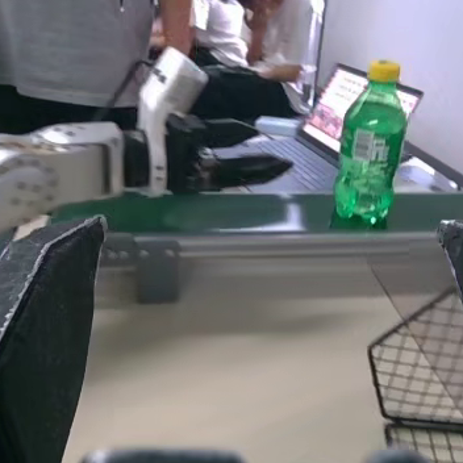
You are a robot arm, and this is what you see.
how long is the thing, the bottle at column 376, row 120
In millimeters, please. 161 mm
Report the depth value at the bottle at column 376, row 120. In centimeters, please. 49.3 cm
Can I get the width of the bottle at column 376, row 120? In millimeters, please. 59 mm
